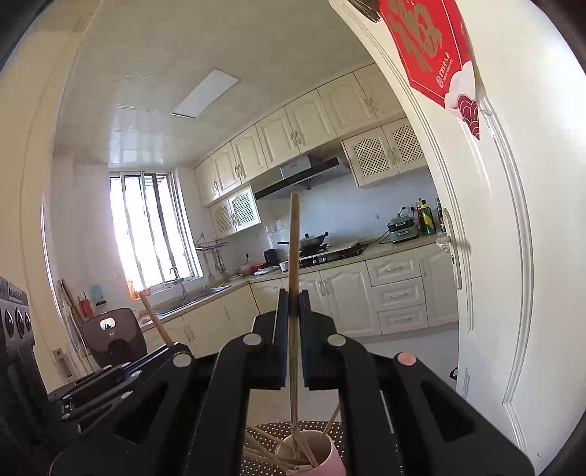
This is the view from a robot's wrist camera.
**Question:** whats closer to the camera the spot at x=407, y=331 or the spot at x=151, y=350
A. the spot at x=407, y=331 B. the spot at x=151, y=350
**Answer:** B

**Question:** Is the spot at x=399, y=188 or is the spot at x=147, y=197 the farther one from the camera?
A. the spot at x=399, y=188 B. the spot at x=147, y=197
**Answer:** B

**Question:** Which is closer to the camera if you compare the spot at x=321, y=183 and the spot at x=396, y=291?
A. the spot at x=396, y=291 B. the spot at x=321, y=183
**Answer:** A

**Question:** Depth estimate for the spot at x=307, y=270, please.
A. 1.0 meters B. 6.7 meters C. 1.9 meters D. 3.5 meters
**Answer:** C

